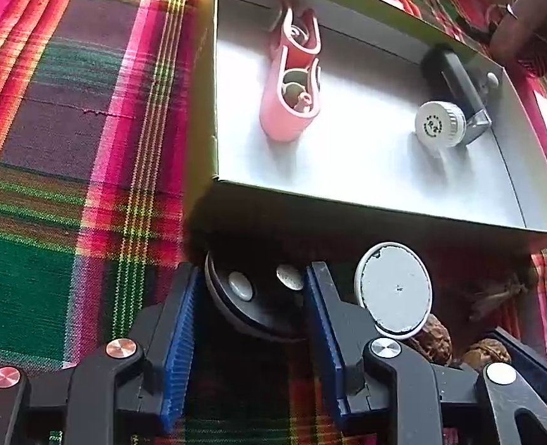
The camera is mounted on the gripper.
How far is the spot at (44,273) from where the picture was taken? Reply in plain English. Answer: It's roughly 0.108 m from the lens.
quick q: the spot at (514,119) farther from cam than the spot at (127,96)? Answer yes or no. Answer: yes
Farther one, the spot at (437,390) or the spot at (329,12)? Reply in plain English. Answer: The more distant is the spot at (329,12).
Can you tell how far the spot at (186,250) is from the camera? Reply in plain English. Answer: Approximately 0.133 m.
In three-dimensional space, how far apart are the spot at (514,119) and the spot at (44,273)? Reply in plain English. Answer: Looks like 0.309 m.
How far does the spot at (177,25) lie from the point of view of this shot? Reply in plain English. Answer: 0.172 m, roughly.
Between the spot at (177,25) and the spot at (437,390), how far is it? Reply in plain English. Answer: Around 0.186 m.
Give an estimate of the distance between the spot at (329,12) and the spot at (186,250). Reply in plain English. Answer: Just about 0.168 m.
